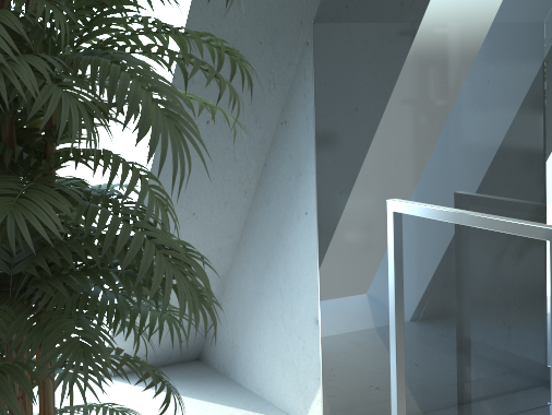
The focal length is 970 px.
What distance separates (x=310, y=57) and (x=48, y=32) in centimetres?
145

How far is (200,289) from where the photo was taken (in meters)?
1.69

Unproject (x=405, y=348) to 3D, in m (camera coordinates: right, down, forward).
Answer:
(0.37, 0.41, 2.81)

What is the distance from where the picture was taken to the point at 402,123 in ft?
8.91

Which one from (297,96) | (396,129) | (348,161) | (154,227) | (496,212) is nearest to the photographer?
(154,227)

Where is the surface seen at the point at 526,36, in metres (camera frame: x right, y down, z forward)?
(0.59, -0.40, 2.25)

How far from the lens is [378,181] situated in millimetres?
2850

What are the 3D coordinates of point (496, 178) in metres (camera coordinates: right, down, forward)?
(0.55, -0.07, 2.39)

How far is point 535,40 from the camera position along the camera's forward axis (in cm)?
223

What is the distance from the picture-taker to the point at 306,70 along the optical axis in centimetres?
315

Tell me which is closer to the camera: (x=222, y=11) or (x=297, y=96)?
(x=222, y=11)

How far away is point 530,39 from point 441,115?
1.26 feet

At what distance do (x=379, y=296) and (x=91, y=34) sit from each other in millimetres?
1407

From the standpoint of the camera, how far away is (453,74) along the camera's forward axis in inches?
98.3

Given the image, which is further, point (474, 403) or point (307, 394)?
point (307, 394)

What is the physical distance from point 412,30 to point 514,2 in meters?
0.40

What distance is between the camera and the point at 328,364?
10.5 ft

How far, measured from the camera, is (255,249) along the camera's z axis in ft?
11.8

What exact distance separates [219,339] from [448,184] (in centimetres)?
167

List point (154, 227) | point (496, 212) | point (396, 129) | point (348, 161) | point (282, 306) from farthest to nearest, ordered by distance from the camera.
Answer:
1. point (282, 306)
2. point (348, 161)
3. point (396, 129)
4. point (496, 212)
5. point (154, 227)

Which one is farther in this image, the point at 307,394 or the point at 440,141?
the point at 307,394

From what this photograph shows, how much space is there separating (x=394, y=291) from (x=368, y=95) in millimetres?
607

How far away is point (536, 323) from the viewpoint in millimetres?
2321
